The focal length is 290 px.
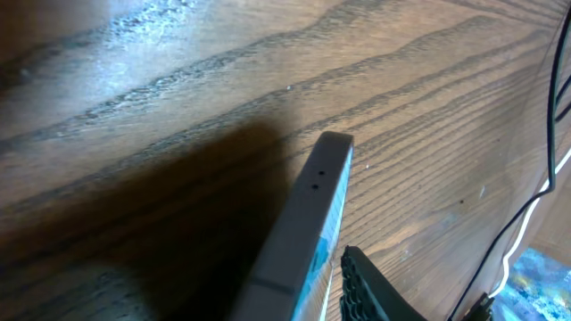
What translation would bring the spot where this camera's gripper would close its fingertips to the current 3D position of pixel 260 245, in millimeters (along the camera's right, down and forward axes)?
(-8, -4, 5)

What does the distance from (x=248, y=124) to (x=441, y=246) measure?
0.240 m

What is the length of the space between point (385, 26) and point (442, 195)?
5.75 inches

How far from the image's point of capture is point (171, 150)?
6.8cm

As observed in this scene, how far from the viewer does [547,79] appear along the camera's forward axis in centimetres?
25.6

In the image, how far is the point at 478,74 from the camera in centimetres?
16.0

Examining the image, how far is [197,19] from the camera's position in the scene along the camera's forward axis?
6.0cm

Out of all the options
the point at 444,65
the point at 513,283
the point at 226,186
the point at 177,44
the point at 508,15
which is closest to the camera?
the point at 177,44

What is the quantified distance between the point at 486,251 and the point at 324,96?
0.454 meters

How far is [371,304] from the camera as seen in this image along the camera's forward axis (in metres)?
0.067

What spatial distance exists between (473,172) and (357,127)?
6.66 inches

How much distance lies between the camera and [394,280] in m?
0.208

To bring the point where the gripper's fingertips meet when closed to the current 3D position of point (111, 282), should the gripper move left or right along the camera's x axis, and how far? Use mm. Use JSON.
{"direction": "left", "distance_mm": 42}

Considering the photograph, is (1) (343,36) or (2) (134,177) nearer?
(2) (134,177)

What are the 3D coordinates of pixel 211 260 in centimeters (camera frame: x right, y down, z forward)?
(-2.3, 3.1, 8.9)

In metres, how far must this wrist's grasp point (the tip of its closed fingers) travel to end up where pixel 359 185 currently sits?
0.051

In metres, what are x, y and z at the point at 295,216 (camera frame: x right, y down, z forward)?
(0.002, 0.012, 0.061)

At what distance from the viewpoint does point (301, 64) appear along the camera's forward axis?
82 mm

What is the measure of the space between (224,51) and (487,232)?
41.5cm

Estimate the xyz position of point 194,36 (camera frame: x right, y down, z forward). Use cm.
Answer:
(-1.9, -2.7, 6.1)

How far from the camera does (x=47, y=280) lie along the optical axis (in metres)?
0.061

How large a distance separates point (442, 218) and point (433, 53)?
0.482ft

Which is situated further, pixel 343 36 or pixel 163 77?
pixel 343 36

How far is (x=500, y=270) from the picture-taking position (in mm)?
610

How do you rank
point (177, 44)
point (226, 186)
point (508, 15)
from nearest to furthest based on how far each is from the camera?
point (177, 44), point (226, 186), point (508, 15)

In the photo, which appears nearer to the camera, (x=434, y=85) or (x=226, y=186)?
(x=226, y=186)

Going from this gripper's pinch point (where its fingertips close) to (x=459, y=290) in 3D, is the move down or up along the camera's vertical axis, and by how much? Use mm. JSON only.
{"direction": "down", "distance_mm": 147}
